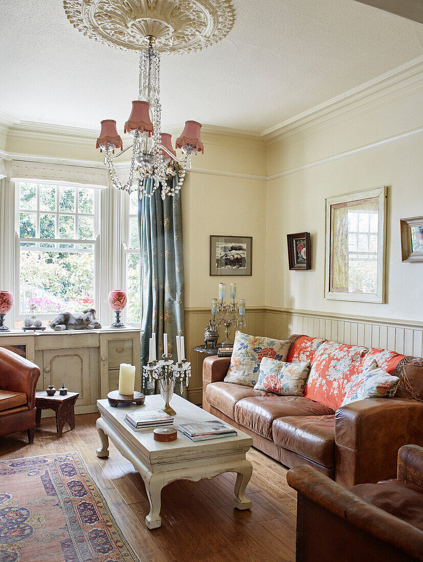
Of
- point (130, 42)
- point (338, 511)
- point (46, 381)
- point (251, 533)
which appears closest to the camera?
point (338, 511)

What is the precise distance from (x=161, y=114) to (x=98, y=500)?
11.3 feet

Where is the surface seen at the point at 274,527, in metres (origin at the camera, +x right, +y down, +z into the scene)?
(0.34, 1.32, 2.50)

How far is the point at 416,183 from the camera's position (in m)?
3.46

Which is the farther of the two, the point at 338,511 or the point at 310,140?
the point at 310,140

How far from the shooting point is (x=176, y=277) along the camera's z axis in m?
4.96

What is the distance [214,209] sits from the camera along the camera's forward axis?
5.06 meters

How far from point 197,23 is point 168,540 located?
293 centimetres

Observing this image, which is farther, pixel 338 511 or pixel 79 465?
pixel 79 465

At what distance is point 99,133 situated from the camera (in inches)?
198

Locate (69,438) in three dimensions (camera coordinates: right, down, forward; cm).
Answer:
(-119, 132, 392)

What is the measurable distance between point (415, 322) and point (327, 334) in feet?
3.36

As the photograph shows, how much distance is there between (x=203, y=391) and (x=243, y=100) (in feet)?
8.86

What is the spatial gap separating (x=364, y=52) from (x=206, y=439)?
2764 millimetres

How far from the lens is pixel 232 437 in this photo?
107 inches

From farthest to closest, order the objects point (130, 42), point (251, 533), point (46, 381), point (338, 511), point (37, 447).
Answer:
point (46, 381), point (37, 447), point (130, 42), point (251, 533), point (338, 511)

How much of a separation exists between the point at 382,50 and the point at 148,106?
1.66 m

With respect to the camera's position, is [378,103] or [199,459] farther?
[378,103]

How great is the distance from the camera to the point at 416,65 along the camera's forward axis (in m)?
3.33

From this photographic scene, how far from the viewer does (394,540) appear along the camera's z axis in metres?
1.38

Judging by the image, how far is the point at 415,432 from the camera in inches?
111

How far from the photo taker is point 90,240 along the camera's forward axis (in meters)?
5.17

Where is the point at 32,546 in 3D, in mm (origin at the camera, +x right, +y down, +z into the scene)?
(-875, 1299, 2283)
